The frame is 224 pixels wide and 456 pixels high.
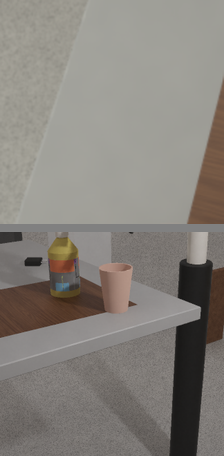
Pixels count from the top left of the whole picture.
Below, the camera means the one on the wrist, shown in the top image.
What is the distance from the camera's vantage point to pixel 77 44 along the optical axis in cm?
35.3

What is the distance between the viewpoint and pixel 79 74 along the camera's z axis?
0.35 metres

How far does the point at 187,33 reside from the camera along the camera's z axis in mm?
349

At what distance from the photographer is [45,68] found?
112.5 centimetres
